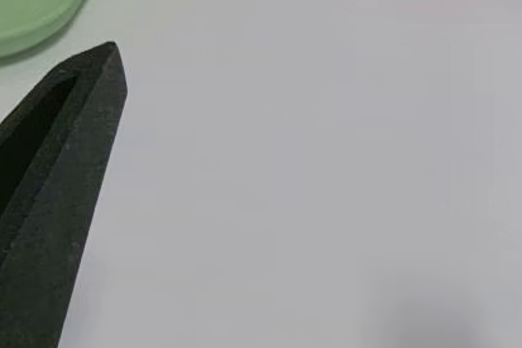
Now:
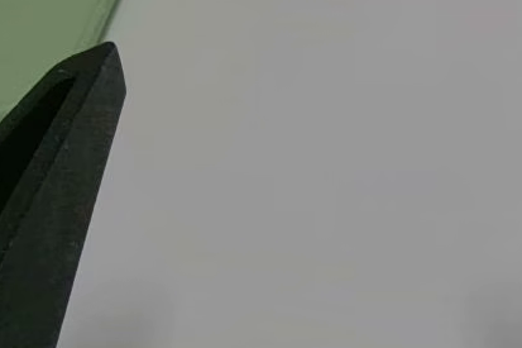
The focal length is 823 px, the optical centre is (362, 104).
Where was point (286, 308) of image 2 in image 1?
[249, 289]
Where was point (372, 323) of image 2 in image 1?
[332, 318]
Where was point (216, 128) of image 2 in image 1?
[201, 98]
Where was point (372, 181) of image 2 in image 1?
[348, 180]
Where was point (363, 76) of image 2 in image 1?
[351, 75]
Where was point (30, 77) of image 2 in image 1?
[17, 10]
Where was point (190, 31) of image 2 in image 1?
out of view
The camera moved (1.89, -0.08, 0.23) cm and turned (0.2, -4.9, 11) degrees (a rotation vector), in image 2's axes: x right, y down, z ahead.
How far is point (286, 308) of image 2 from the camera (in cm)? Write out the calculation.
Same point in image 1: (249, 289)
Lens distortion: small
Corrected for the turn = (249, 289) rotated by (-0.2, 4.9, -11) degrees = (357, 302)
Parallax in x = 357 - 286 = 71 px
Pixels from centre = 357 - 362 = -5 px
Depth = (focal length * move right - pixels from centre * move ahead) / parallax = (823 * 1.89 - (-5) * 0.23) / 71 = (1555.47 - (-1.15)) / 71 = 1556.62 / 71 = 21.9 cm
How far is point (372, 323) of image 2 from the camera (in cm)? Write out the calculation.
Same point in image 1: (332, 318)
Lens distortion: small
Corrected for the turn = (332, 318) rotated by (-0.2, 4.9, -11) degrees = (444, 317)
Parallax in x = 444 - 372 = 72 px
Pixels from centre = 444 - 362 = 82 px
Depth = (focal length * move right - pixels from centre * move ahead) / parallax = (823 * 1.89 - 82 * 0.23) / 72 = (1555.47 - 18.86) / 72 = 1536.61 / 72 = 21.3 cm
